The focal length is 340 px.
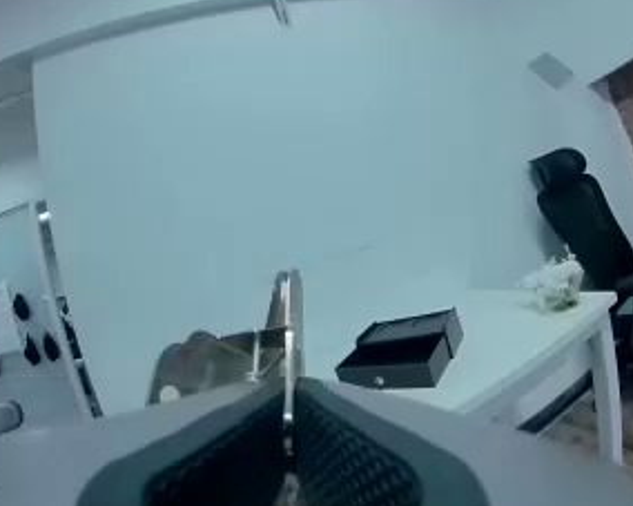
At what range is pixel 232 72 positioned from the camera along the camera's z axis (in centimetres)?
114.6

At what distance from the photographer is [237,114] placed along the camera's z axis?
113.8cm

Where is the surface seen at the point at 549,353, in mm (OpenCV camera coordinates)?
(481, 215, 623)

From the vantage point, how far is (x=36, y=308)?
8.555ft

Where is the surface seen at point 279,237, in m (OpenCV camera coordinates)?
(-0.125, -0.052, 1.141)

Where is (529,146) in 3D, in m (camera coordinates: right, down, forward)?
(1.042, -0.495, 1.446)

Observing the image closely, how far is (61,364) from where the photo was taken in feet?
8.650

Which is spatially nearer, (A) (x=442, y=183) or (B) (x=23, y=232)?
(A) (x=442, y=183)

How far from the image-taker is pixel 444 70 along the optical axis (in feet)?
4.492

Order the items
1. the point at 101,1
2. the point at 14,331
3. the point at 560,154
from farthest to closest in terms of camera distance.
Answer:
1. the point at 14,331
2. the point at 560,154
3. the point at 101,1

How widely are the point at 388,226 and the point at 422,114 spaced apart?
51.6 centimetres

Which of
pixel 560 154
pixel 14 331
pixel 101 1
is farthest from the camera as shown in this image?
pixel 14 331

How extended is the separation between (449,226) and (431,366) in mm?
775

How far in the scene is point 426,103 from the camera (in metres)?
1.326

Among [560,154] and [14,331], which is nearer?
[560,154]

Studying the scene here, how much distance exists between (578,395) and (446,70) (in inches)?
67.15

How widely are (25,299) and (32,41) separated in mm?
2695

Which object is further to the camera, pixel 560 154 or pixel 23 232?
pixel 23 232

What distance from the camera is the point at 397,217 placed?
1.246 metres

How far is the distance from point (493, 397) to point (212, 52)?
1.396 metres

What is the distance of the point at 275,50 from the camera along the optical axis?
119.1 cm

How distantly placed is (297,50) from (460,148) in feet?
2.621

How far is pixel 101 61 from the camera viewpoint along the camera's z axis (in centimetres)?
103.0
